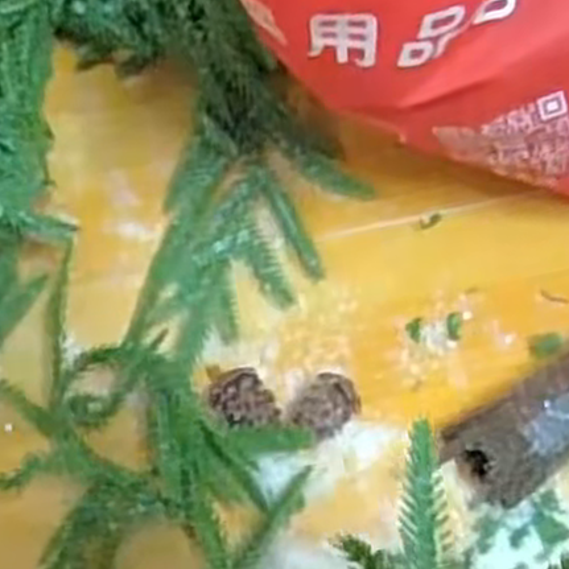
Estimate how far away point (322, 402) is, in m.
0.41
